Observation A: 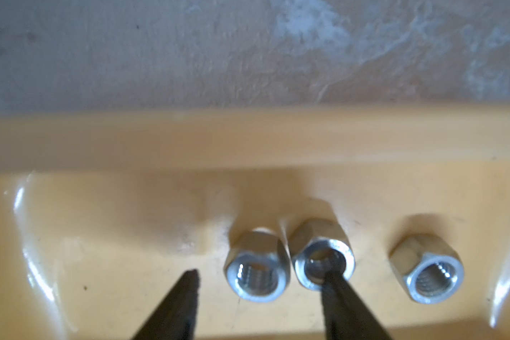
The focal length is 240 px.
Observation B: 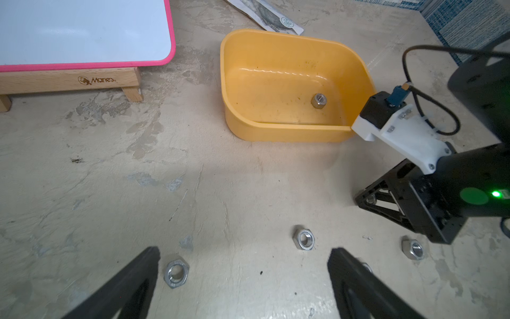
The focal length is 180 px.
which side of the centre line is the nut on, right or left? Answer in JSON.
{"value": "right"}
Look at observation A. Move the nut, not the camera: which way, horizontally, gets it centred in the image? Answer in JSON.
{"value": "left"}
